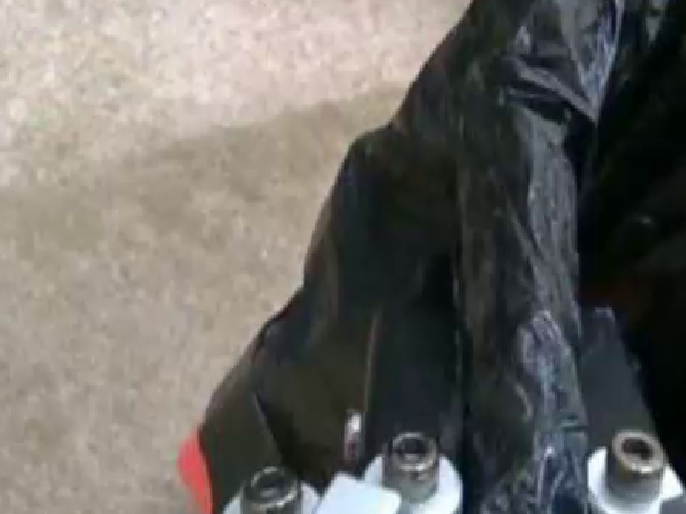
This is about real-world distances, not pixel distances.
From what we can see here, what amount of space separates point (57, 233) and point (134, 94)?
0.272 feet

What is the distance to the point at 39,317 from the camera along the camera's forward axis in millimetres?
319

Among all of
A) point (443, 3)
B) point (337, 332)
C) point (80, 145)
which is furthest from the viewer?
point (443, 3)

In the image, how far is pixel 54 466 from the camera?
0.295 metres

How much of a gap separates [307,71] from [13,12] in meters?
0.173

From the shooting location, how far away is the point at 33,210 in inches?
13.32

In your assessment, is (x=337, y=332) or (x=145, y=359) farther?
(x=145, y=359)

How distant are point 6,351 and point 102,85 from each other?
5.04 inches

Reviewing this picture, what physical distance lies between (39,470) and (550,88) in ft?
0.814

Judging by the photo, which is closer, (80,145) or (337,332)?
(337,332)

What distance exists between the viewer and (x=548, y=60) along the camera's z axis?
12.5cm

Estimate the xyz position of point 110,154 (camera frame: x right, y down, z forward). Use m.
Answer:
(-0.117, -0.039, 0.371)

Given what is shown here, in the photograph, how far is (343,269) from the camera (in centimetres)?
14.0

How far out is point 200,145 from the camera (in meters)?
0.403

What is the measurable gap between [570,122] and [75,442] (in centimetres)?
24.9

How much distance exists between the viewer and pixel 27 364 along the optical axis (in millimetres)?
307

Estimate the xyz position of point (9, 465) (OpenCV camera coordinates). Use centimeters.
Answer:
(-13.0, 6.2, 28.8)

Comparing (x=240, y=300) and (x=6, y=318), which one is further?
(x=240, y=300)

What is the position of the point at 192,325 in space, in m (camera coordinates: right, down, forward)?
(-0.073, 0.026, 0.352)

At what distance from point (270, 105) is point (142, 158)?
93 mm

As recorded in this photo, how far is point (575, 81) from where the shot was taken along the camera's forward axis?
124mm

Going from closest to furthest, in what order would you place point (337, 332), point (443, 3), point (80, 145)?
point (337, 332) < point (80, 145) < point (443, 3)

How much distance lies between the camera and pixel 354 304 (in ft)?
0.451
